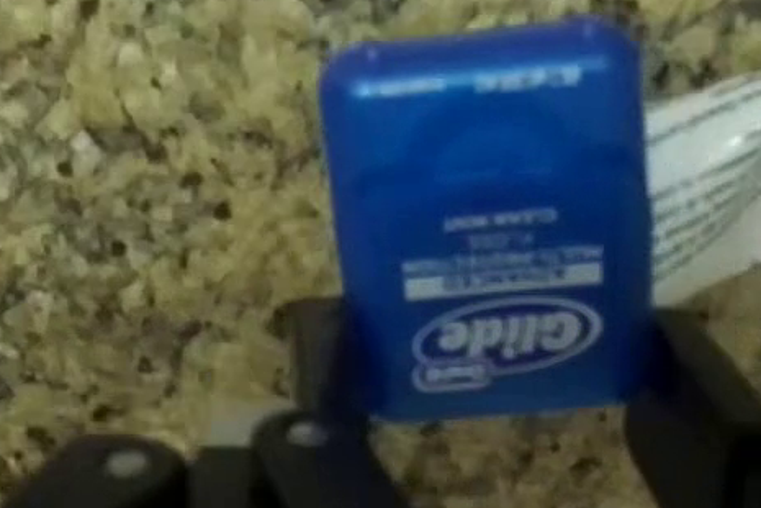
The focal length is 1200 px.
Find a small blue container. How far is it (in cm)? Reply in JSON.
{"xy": [481, 120], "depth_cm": 15.0}
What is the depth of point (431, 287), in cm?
15.9
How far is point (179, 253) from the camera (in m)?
0.26
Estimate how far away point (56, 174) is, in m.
0.25
